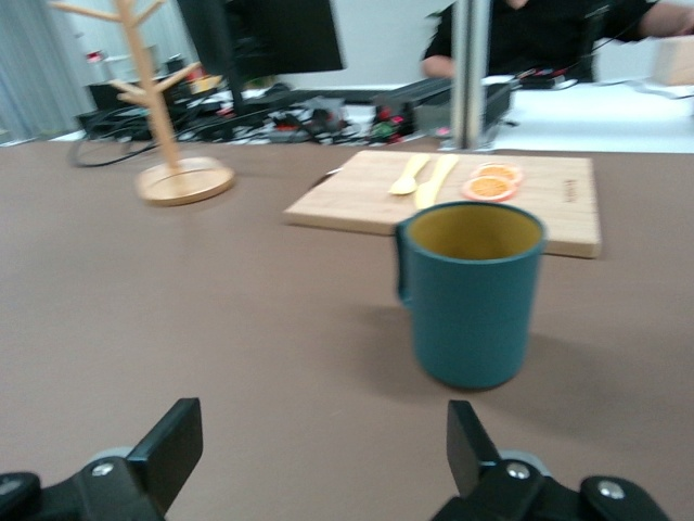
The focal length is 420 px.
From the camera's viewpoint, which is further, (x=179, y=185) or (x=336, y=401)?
(x=179, y=185)

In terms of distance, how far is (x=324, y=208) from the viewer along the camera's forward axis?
497 mm

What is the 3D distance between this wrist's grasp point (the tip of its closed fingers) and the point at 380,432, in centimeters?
9.6

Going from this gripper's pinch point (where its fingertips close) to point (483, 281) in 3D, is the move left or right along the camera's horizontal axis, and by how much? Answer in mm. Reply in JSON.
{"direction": "right", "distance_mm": 82}

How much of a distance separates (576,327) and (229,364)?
258 mm

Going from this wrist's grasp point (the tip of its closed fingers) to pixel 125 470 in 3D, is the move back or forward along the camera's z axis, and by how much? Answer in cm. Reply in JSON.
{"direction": "back", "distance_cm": 5.8}

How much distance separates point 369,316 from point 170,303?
0.612 ft

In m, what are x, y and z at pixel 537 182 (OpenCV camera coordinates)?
(0.224, -0.099, 0.502)

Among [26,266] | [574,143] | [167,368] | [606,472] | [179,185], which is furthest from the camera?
[574,143]

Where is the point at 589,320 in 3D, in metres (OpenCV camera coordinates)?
(0.179, 0.042, 0.313)

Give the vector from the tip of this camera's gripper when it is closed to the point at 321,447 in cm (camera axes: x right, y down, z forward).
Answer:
(-0.6, 4.4, 7.9)

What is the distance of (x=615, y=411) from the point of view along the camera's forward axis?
9.61 inches

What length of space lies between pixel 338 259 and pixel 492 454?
32.0 cm

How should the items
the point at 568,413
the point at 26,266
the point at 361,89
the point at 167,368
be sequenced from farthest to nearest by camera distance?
the point at 361,89 → the point at 26,266 → the point at 167,368 → the point at 568,413

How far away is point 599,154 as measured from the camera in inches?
24.03

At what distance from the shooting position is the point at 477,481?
0.372ft

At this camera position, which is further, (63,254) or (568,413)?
(63,254)

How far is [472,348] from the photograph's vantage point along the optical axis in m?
0.25

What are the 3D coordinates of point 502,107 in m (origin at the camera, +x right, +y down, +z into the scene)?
(0.308, -0.318, 0.845)

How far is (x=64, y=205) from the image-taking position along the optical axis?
25.70 inches

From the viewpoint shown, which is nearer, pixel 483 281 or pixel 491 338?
pixel 483 281

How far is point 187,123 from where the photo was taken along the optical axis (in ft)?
3.44

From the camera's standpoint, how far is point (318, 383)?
28.7 centimetres

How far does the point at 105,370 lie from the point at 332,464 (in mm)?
197

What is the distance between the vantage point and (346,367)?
0.976 ft

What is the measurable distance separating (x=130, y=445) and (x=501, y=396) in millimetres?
232

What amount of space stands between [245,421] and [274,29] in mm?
1007
